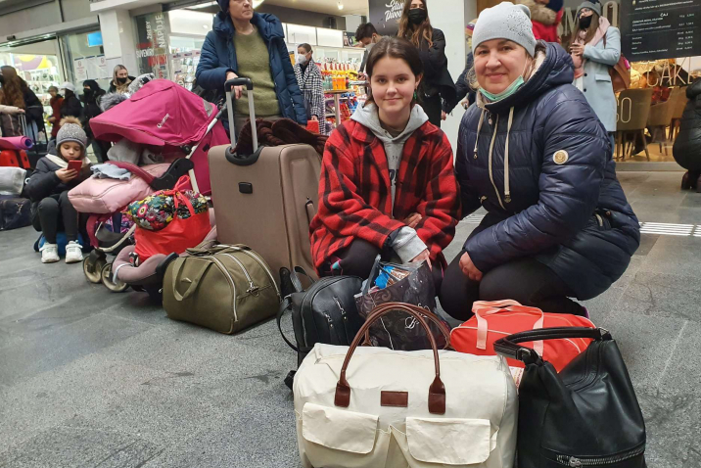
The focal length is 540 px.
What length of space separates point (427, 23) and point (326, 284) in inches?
108

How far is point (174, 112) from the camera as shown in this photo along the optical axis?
334 cm

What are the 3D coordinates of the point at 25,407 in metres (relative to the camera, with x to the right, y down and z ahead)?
(-1.16, 0.62, 1.96)

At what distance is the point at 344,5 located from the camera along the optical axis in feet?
36.2

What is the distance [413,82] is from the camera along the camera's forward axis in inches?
83.5

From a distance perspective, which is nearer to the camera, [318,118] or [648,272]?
[648,272]

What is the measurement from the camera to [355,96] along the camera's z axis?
29.4 ft

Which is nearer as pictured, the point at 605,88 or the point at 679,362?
the point at 679,362

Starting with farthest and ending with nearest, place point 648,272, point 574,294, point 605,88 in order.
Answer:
1. point 605,88
2. point 648,272
3. point 574,294

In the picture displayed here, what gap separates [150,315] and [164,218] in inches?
20.0

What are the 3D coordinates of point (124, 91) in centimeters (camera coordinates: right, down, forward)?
(-304, -192, 733)

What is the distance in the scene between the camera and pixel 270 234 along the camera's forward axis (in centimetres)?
268

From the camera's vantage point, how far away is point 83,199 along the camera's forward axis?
3.34 meters

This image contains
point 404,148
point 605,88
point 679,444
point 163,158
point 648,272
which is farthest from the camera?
point 605,88

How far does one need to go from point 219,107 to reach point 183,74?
6533 millimetres

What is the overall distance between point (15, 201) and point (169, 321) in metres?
3.92

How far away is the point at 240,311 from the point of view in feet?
7.99

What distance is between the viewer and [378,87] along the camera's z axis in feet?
6.86

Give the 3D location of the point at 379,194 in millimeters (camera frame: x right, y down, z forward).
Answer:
(117, -160, 2183)

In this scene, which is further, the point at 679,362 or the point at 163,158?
the point at 163,158

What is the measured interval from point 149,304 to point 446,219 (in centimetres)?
176

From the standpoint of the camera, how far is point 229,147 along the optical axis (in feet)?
9.33

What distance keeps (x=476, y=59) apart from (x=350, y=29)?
35.8ft
